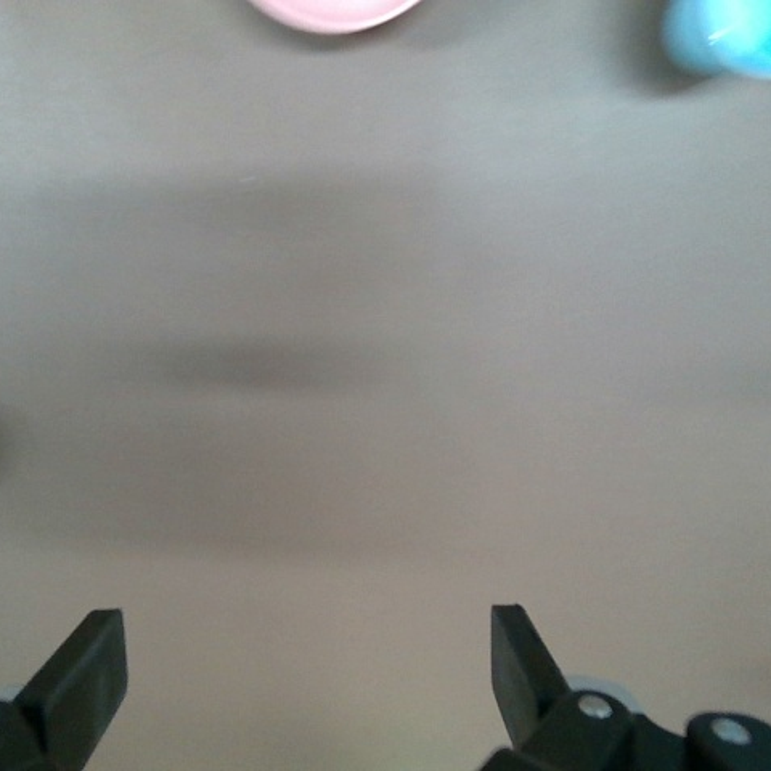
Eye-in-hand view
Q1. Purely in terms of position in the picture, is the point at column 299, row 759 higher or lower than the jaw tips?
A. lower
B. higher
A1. A.

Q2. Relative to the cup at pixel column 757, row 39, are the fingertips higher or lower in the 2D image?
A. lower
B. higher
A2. A.

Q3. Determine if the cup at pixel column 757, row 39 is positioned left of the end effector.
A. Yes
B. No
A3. B.

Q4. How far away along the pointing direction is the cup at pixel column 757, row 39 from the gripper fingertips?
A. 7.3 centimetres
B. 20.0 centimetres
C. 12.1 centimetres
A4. B.

